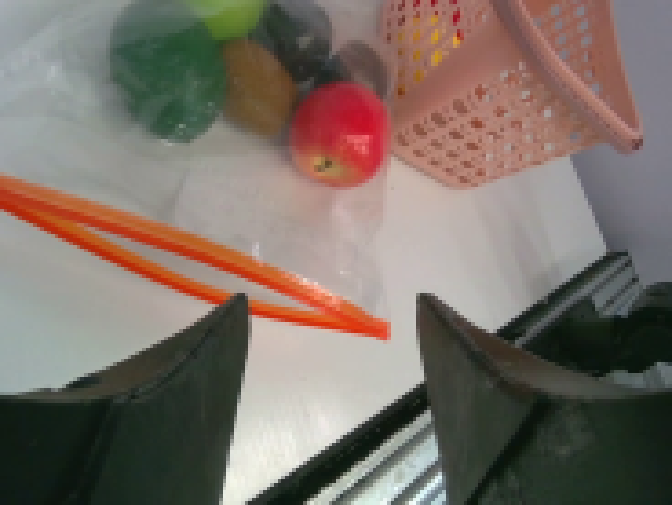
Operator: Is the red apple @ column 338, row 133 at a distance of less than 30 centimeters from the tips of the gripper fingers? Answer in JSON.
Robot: {"value": true}
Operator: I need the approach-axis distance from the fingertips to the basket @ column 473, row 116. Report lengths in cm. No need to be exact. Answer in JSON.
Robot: {"value_cm": 22}
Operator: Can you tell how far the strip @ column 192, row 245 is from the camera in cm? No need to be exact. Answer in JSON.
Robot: {"value_cm": 20}
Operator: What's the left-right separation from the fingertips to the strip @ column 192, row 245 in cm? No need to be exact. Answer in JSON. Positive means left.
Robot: {"left_cm": 7}
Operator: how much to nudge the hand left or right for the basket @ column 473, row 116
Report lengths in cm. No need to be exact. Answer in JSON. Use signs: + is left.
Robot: {"left_cm": -11}
